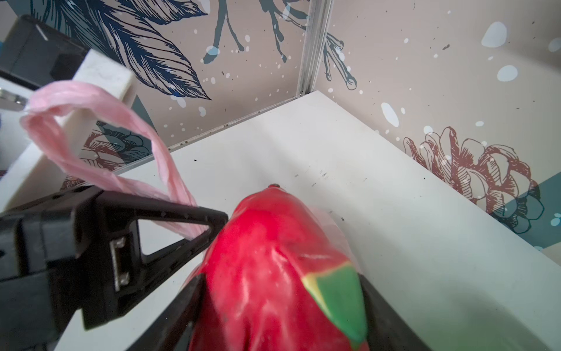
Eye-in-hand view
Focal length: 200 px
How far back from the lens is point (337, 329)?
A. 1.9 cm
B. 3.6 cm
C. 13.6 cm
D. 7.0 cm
D.
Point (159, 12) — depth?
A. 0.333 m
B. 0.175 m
A.
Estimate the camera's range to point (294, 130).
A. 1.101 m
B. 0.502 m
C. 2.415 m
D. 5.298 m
B.
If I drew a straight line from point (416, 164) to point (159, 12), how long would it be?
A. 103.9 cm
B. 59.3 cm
B.
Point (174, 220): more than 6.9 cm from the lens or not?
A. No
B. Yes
B.
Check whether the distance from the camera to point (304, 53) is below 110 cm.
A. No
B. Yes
B.
